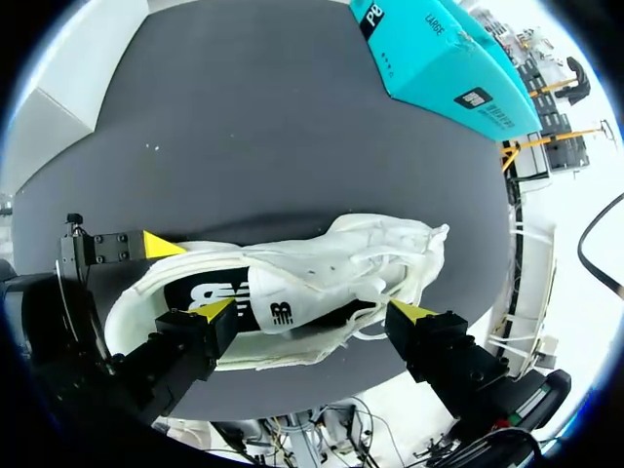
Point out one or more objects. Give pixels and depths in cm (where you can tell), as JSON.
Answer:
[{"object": "dark insole", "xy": [211, 292], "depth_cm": 13.6}, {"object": "white tongue", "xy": [292, 308]}]

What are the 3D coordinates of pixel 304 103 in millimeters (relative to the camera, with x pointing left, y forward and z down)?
(10, 201, -141)

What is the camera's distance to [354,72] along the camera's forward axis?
22.0 cm

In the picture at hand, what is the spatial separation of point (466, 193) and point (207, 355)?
0.389 meters

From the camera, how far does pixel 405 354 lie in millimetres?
76

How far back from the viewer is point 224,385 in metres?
0.173

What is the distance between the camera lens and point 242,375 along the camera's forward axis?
0.590 feet

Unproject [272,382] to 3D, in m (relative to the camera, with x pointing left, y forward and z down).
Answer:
(0.048, 0.189, 0.178)

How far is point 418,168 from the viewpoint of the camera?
245mm

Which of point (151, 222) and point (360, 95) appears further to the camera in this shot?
point (360, 95)

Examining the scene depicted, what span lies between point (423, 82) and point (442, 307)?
0.325m

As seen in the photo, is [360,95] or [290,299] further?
[360,95]

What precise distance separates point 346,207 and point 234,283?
0.133 meters

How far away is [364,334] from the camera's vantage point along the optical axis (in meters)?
0.212

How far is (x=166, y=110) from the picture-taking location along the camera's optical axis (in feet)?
0.514

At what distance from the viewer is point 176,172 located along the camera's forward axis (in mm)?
165

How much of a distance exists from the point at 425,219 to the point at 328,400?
0.916 ft

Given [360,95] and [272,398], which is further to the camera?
[360,95]
